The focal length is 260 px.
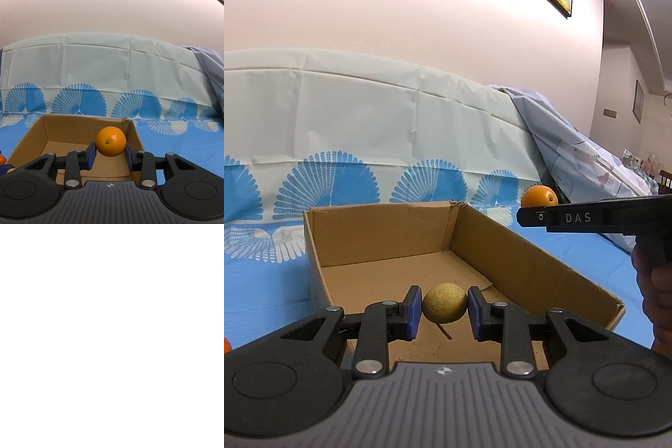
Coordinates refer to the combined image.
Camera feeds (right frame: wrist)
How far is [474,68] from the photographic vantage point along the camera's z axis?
892mm

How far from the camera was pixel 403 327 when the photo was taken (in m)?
0.099

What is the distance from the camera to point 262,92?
39.4 cm

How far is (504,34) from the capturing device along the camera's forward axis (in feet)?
2.973

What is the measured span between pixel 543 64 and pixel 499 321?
146.2 centimetres

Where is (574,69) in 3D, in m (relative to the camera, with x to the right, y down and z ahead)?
(0.842, -1.040, 1.335)

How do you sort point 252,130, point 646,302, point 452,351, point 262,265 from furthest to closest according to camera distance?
point 252,130 > point 262,265 > point 452,351 > point 646,302

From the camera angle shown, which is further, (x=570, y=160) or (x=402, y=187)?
(x=570, y=160)

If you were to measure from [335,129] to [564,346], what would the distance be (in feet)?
2.001

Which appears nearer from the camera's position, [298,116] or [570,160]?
[298,116]

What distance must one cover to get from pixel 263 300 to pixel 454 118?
0.690 metres

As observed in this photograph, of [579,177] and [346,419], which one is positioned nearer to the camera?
[346,419]

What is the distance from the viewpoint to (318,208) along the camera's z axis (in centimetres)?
33.2

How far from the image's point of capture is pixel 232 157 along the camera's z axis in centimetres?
38.7

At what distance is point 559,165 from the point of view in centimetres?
99.9

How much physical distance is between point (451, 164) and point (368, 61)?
39.4 cm

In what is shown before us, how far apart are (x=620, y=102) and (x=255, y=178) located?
3.395m

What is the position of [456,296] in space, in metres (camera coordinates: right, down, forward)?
(0.005, 0.040, 0.138)

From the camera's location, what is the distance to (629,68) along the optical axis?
2.066 m

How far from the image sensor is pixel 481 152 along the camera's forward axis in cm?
83.9

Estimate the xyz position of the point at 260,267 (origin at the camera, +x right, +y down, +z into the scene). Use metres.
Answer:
(-0.330, 0.075, 0.358)

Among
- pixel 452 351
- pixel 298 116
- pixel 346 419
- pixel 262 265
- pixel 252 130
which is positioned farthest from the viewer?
pixel 298 116

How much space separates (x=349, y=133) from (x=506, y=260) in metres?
0.458
